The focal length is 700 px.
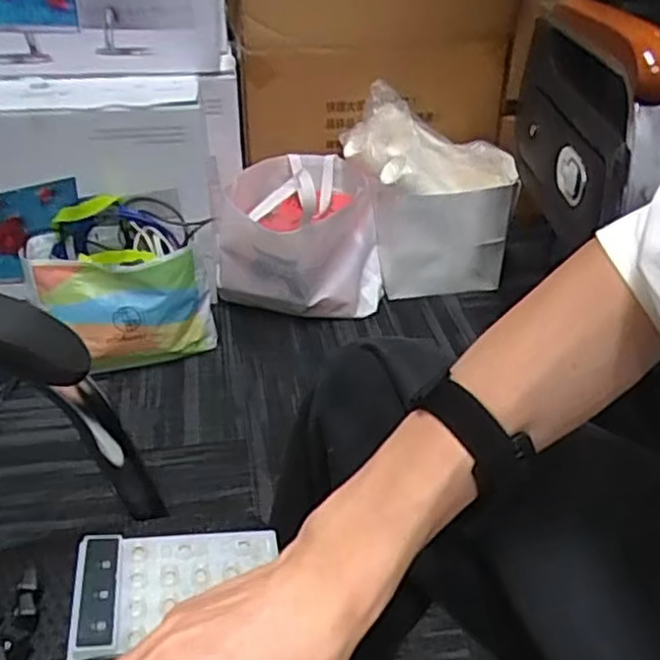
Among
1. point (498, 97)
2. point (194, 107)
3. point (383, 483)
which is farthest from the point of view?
point (498, 97)

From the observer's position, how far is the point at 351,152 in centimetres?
150.6

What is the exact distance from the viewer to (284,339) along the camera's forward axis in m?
1.460

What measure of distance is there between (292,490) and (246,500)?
0.592 meters

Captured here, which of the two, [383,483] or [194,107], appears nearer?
[383,483]

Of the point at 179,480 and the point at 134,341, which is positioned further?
the point at 134,341

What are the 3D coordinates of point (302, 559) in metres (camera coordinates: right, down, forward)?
(-0.014, 0.115, 0.353)

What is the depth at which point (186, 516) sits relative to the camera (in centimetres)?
110.7

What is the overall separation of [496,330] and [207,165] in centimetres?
120.3

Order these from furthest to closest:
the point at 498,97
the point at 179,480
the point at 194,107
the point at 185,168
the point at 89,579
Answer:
the point at 498,97 > the point at 185,168 > the point at 194,107 > the point at 179,480 > the point at 89,579

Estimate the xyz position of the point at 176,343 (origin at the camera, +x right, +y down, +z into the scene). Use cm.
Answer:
(-29.9, 2.6, 137.4)

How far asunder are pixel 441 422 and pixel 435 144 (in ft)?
3.689

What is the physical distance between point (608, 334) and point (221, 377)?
1063 millimetres

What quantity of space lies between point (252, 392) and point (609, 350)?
1022 mm

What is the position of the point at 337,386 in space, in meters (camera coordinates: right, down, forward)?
(0.005, 0.041, 0.505)

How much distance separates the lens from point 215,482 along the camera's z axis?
115.8cm

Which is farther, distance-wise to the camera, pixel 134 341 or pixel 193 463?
pixel 134 341

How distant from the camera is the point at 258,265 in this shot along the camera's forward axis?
1446mm

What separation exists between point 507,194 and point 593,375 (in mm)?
1187

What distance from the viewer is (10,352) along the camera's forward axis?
0.396 metres

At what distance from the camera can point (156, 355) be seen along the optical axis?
53.60 inches

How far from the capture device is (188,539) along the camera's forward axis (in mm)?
459

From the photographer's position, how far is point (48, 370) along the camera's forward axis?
0.405m
